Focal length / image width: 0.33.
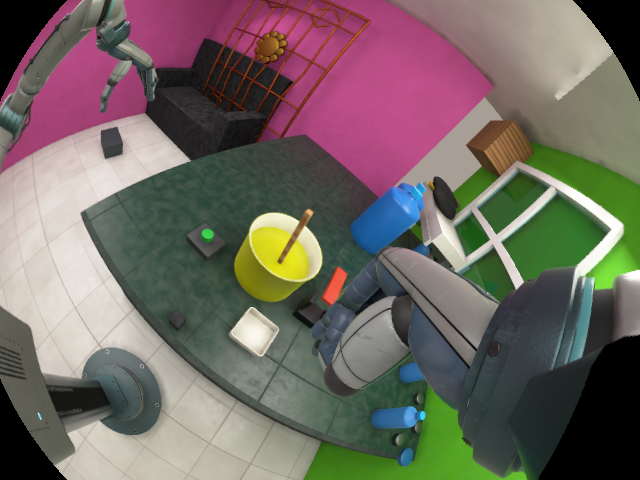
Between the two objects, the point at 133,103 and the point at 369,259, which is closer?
the point at 369,259

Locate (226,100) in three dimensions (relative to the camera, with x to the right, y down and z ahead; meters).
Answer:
(-1.168, -1.743, 2.043)

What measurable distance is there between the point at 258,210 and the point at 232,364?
26.89 inches

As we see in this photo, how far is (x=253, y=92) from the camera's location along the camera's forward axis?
6.229 feet

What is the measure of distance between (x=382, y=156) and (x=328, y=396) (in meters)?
2.013

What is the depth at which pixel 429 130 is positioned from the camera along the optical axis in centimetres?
161.8

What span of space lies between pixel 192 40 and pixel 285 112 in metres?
1.862

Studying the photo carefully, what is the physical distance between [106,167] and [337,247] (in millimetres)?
2300

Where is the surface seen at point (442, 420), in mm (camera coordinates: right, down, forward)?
(602, 887, 632)

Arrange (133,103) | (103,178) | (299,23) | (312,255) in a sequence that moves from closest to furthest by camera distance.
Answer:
1. (312,255)
2. (103,178)
3. (299,23)
4. (133,103)

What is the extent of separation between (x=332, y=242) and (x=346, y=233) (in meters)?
0.177

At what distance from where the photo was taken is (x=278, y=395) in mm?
527

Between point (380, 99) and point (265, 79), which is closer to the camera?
point (380, 99)

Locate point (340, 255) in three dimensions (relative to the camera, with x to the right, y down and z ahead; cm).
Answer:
(11.1, 8.4, 112.9)

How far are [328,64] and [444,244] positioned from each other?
197.9cm

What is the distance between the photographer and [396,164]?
1.917 m

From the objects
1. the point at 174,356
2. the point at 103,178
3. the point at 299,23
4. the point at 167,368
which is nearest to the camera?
the point at 167,368

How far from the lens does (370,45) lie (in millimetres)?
1355

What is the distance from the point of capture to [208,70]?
186.5 centimetres

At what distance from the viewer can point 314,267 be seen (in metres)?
0.736

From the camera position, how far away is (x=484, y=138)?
154.0 cm

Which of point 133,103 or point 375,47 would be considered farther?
point 133,103

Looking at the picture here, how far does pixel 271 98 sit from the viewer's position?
6.179 feet
